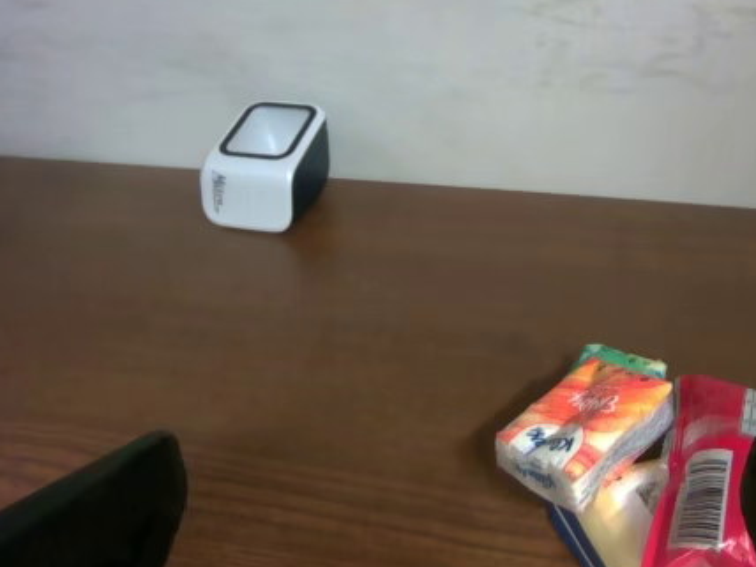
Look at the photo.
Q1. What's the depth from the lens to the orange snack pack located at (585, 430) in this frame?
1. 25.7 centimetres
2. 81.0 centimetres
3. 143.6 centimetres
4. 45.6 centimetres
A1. 1

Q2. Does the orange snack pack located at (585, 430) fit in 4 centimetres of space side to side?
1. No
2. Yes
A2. 1

